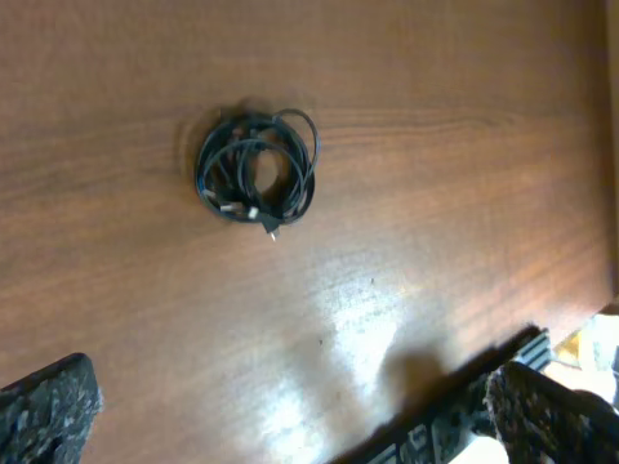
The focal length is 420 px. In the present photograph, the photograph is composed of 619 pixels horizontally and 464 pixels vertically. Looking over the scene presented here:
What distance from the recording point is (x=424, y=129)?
49.4cm

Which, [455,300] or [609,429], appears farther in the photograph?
[455,300]

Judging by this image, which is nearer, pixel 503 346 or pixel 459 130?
pixel 459 130

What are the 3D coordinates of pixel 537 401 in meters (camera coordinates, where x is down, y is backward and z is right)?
(0.033, -0.082, 0.045)

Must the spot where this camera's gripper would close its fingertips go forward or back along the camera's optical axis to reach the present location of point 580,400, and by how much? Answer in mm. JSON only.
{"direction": "back", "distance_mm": 21}

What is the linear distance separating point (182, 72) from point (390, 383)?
1.251 ft

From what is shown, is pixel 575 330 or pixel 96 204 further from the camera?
pixel 575 330

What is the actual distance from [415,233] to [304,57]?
0.759 feet

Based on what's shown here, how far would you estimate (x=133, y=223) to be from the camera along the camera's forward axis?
0.306 meters

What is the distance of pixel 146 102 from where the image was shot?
12.15 inches

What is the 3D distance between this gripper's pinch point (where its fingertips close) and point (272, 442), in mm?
332

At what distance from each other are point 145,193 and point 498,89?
1.643 ft

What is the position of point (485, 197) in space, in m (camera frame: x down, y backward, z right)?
(-0.047, -0.571, 0.239)

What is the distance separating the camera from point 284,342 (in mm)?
387

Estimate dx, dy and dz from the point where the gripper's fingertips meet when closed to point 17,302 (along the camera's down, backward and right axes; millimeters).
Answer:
(12, -170, -186)

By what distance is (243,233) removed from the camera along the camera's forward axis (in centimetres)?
35.9

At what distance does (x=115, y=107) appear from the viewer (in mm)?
296

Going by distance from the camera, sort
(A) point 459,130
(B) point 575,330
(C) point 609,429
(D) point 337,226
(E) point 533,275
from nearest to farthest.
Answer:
(C) point 609,429 < (D) point 337,226 < (A) point 459,130 < (E) point 533,275 < (B) point 575,330

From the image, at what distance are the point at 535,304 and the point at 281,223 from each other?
1.664ft

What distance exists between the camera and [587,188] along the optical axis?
2.510 feet

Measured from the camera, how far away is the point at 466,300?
55.4cm

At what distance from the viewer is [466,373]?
0.561 meters

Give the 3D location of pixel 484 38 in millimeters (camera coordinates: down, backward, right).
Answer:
(-260, -559, 233)

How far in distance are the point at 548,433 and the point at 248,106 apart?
329 mm

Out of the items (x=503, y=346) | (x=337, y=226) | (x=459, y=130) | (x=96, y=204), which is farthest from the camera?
(x=503, y=346)

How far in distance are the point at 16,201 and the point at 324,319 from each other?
0.273 m

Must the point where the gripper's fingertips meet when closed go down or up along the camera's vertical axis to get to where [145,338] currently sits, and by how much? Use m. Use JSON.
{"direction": "down", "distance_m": 0.046}
